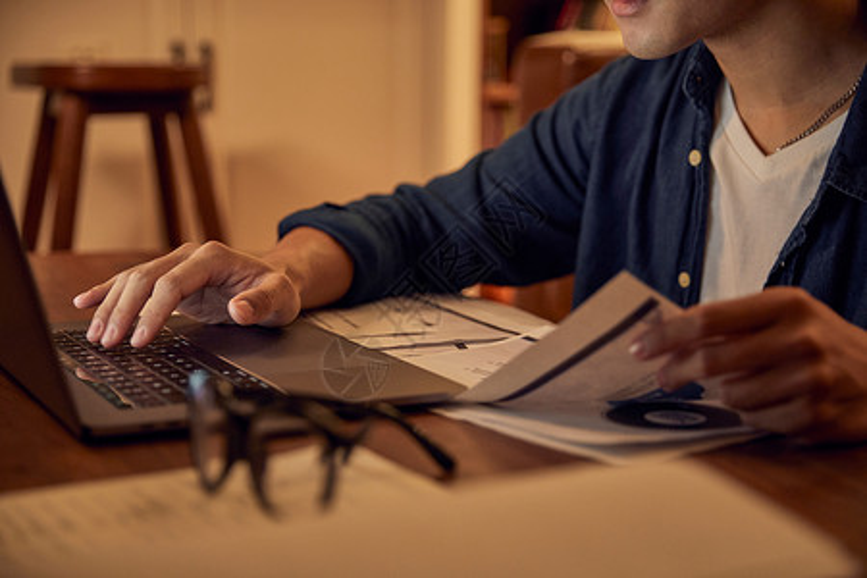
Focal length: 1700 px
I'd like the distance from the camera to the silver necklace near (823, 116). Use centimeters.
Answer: Roughly 144.4 centimeters from the viewpoint.
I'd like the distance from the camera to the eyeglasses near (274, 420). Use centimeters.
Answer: Roughly 83.8 centimeters from the viewpoint.
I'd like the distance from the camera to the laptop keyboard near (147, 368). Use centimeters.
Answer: Roughly 113.3 centimeters from the viewpoint.
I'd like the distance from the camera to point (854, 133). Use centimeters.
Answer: Roughly 132.7 centimeters from the viewpoint.
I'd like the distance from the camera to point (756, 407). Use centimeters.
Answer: Roughly 101.3 centimeters from the viewpoint.
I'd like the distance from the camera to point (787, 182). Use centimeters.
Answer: Roughly 143.6 centimeters from the viewpoint.
